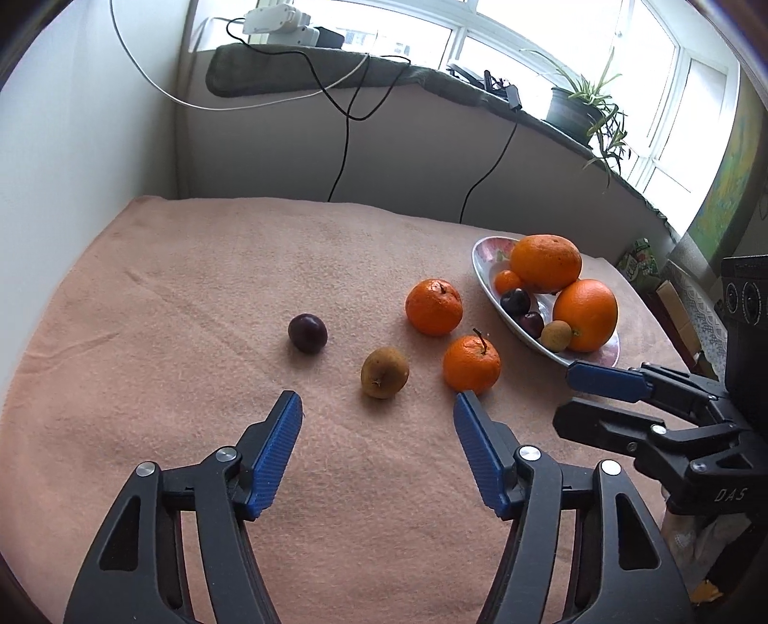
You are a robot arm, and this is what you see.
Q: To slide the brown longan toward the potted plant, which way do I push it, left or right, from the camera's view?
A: right
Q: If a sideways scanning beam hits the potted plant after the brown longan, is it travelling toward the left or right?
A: right
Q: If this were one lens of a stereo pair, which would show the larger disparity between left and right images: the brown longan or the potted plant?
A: the brown longan
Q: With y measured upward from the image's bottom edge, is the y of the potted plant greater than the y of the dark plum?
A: yes
